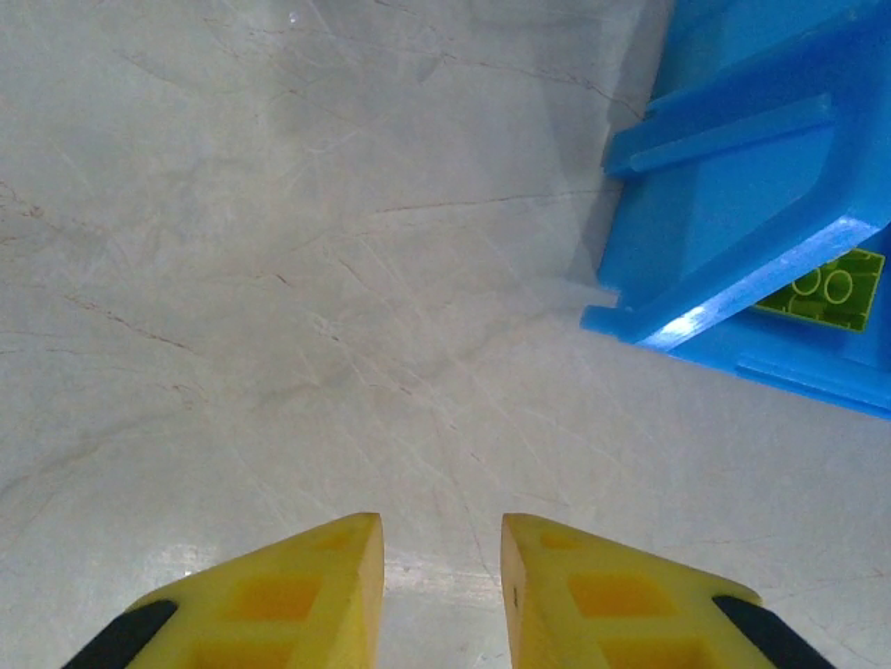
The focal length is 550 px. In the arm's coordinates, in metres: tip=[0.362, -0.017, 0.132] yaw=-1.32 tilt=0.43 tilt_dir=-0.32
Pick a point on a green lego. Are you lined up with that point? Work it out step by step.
Green lego: pixel (829, 286)
Going straight down, the gripper lands at: (366, 404)
Gap right in the image: about 0.182 m
Gap up in the image: about 0.041 m
Image right, in the arm's axes = (cos(yaw), sin(yaw)) = (cos(-1.32), sin(-1.32)) = (0.248, -0.969)
Image up, in the arm's axes = (-sin(yaw), cos(yaw)) = (0.969, 0.248)
Move = gap right * image right + gap up * image up = 0.182 * (0.248, -0.969) + 0.041 * (0.969, 0.248) = (0.085, -0.166) m
Goal = tip + move = (0.362, -0.017) + (0.085, -0.166) = (0.447, -0.183) m
Length of the move = sqrt(0.085^2 + (-0.166)^2) = 0.186 m
Lined up (within 0.02 m)? 0.186 >= 0.02, so no
